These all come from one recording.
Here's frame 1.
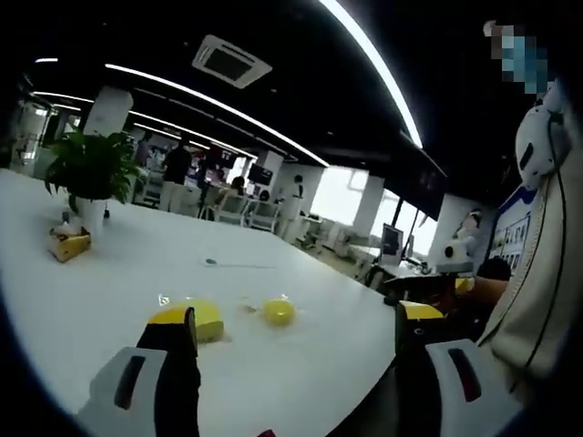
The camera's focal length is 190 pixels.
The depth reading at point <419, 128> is 7.8 feet.
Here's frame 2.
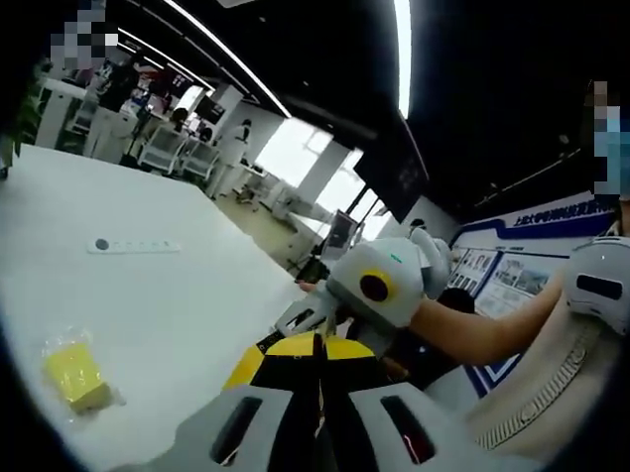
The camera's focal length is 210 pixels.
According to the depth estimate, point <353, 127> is 13.2 feet from the camera.
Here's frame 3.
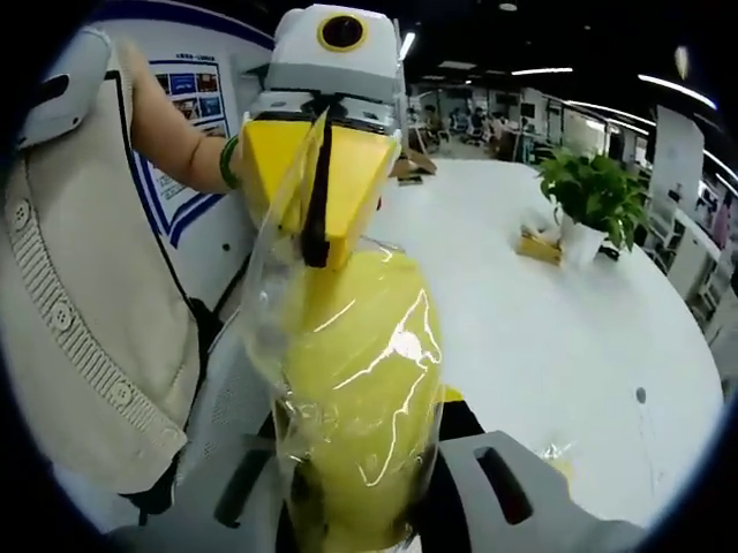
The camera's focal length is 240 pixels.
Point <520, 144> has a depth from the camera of 13.7 feet.
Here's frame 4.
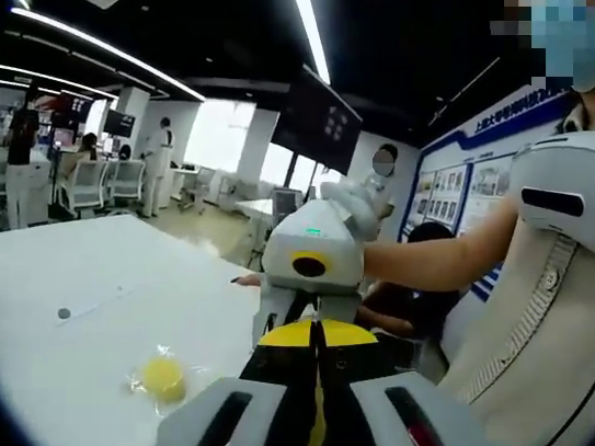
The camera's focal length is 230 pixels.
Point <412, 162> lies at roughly 14.2 feet from the camera.
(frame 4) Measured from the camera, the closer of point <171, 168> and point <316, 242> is point <316, 242>.
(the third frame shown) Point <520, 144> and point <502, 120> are 2.3 feet apart.
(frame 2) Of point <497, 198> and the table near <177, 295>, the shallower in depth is the table near <177, 295>.
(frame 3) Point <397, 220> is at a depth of 2.6 feet.
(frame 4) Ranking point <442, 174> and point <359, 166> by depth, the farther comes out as point <359, 166>.
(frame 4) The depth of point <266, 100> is 15.3 feet.
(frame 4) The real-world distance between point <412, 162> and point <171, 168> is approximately 16.3 feet.
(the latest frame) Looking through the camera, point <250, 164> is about 16.8 feet away.
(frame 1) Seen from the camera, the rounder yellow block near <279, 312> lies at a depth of 1.3 feet.
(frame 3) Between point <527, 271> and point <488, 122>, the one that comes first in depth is point <527, 271>.
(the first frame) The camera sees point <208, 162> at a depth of 10.7 feet.
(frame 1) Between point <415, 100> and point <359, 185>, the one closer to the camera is point <415, 100>.
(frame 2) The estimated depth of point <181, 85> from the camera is 6.8 feet.
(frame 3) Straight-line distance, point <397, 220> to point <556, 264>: 1.7 feet.
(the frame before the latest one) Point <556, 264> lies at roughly 1.7 feet from the camera.
